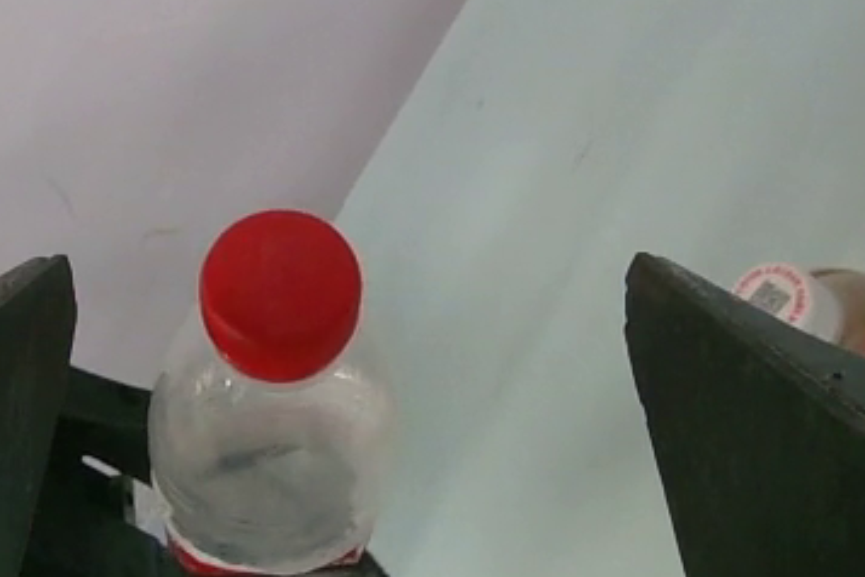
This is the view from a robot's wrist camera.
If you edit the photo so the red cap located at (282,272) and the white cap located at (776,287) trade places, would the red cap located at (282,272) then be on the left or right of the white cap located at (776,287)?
right
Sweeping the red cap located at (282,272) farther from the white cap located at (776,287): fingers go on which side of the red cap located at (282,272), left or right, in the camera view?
right
